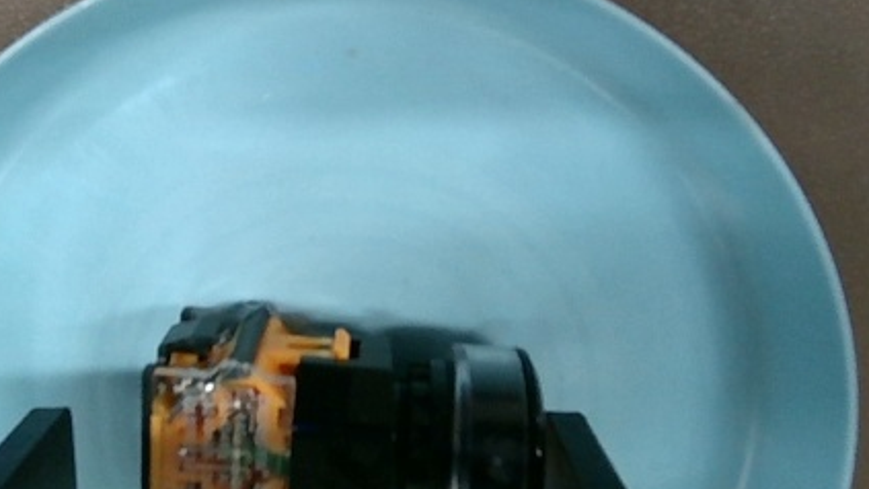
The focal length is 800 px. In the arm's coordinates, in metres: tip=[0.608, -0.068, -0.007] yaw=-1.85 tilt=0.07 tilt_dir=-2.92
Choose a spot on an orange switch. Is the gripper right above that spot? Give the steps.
Orange switch: pixel (249, 444)
Going straight down, the gripper lands at: (307, 455)
Offset right in the image ≈ -0.008 m
Offset up in the image ≈ 0.018 m
Image right, in the arm's axes = (cos(yaw), sin(yaw)) = (cos(-1.85), sin(-1.85)) = (-0.276, -0.961)
Image up, in the arm's axes = (-sin(yaw), cos(yaw)) = (0.961, -0.276)
Move = offset right × image right + offset up × image up = -0.008 × (-0.276, -0.961) + 0.018 × (0.961, -0.276) = (0.020, 0.003) m
Target = tip + move = (0.608, -0.068) + (0.020, 0.003) = (0.628, -0.065) m
Length of the move = √(0.020² + 0.003²) = 0.02022 m
Lined up (within 0.02 m)? 0.02022 ≥ 0.02, so no
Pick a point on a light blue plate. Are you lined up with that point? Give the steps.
Light blue plate: pixel (372, 105)
Going straight down, the gripper lands at: (307, 455)
Offset right in the image ≈ 0.014 m
Offset up in the image ≈ 0.073 m
Image right, in the arm's axes = (cos(yaw), sin(yaw)) = (cos(-1.85), sin(-1.85)) = (-0.276, -0.961)
Image up, in the arm's axes = (-sin(yaw), cos(yaw)) = (0.961, -0.276)
Move = offset right × image right + offset up × image up = 0.014 × (-0.276, -0.961) + 0.073 × (0.961, -0.276) = (0.066, -0.034) m
Target = tip + move = (0.608, -0.068) + (0.066, -0.034) = (0.674, -0.102) m
Length of the move = √(0.066² + (-0.034)²) = 0.074 m
Lined up (within 0.02 m)? 0.074 ≥ 0.02, so no
